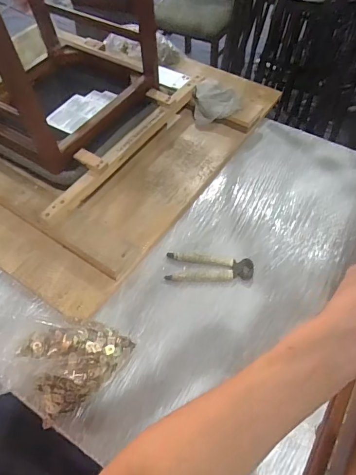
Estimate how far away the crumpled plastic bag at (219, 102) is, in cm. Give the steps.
Edge pixels: (194, 103), (241, 103)
Real span ≈ 14.0 cm
Span in the image = 241 - 194 = 47 px
Focal length ≈ 380 px
Distance from the camera = focal length × real span / span in the image = 380 × 14.0 / 47 = 113.2 cm
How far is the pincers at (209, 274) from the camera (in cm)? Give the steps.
Edge pixels: (167, 258), (252, 262)
Real span ≈ 19.6 cm
Span in the image = √((252 - 167)² + (262 - 258)²) = 85 px
Distance from the camera = focal length × real span / span in the image = 380 × 19.6 / 85 = 87.6 cm
